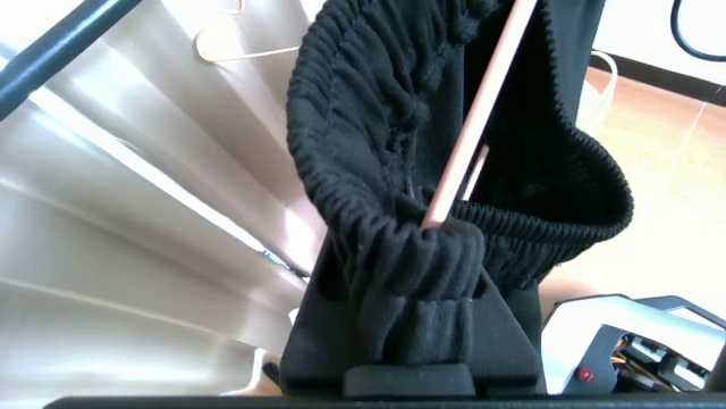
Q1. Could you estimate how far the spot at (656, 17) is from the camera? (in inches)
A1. Approximately 52.0 inches.

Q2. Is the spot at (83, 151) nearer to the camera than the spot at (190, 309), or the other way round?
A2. The spot at (83, 151).

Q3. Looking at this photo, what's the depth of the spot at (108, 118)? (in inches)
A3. Approximately 21.8 inches.

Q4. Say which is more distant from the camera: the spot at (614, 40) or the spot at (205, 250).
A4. The spot at (614, 40).

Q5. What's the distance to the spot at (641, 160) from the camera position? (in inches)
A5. Approximately 52.7 inches.

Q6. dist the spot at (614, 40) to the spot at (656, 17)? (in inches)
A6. Approximately 6.4 inches.

